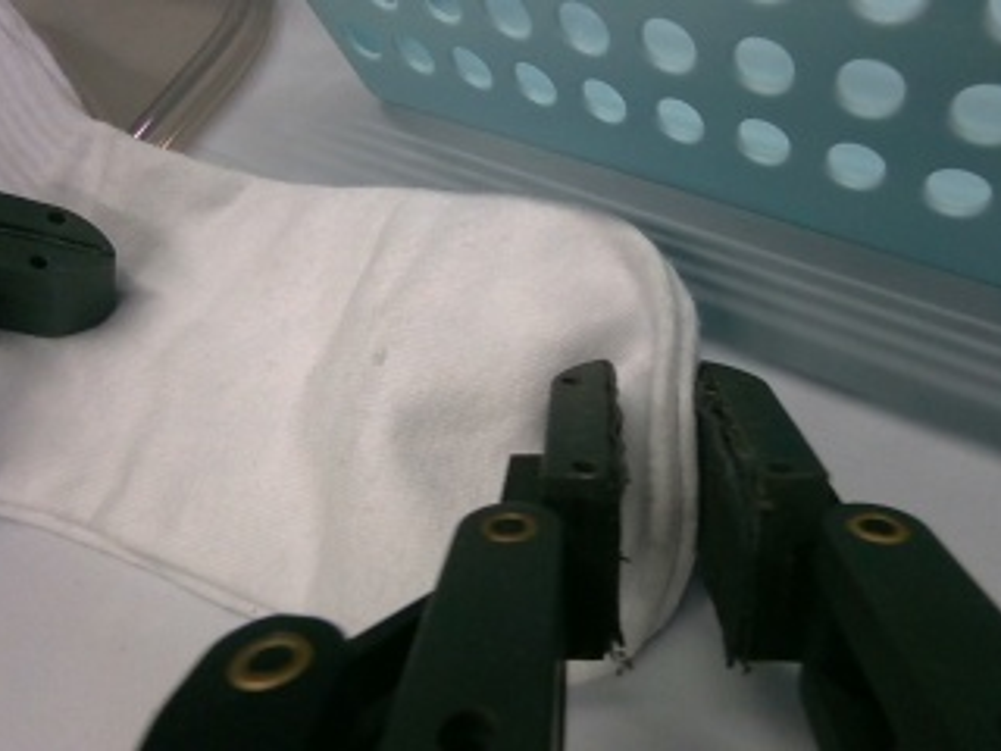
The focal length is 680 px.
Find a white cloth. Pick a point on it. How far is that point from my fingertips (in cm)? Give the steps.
Where the fingertips would meet: pixel (648, 427), depth: about 11.2 cm
White cloth: pixel (258, 436), depth: about 11.1 cm
Forward = object depth - fingertip depth = 11.1 - 11.2 = -0.1 cm
Right of the fingertips: about -6.4 cm
Down from the fingertips: about 0.1 cm
Straight-line distance = sqrt(forward^2 + right^2 + down^2) = sqrt((-0.1)^2 + (-6.4)^2 + 0.1^2) = 6.4 cm
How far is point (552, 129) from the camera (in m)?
0.136
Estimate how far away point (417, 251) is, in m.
0.117
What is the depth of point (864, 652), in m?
0.056
